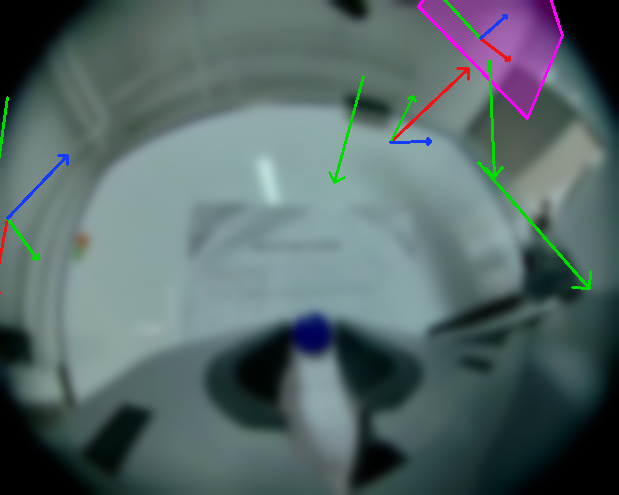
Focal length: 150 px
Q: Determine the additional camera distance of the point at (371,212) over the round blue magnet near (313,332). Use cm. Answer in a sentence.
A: Relative to the camera, the point at (371,212) is deeper than the round blue magnet near (313,332) by 5.3 centimetres.
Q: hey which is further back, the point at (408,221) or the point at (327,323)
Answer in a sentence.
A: Of the point at (408,221) and the point at (327,323), the one sitting further away is the point at (408,221).
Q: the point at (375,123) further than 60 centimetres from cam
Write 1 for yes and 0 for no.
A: 0
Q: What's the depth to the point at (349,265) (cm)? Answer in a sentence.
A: Looking through the camera, the point at (349,265) is about 12.3 centimetres away.
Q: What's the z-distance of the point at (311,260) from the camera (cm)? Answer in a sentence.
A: The point at (311,260) lies at roughly 12.2 centimetres from the camera.
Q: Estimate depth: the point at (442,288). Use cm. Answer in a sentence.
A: From the viewpoint of this photo, the point at (442,288) is 12.1 centimetres away.
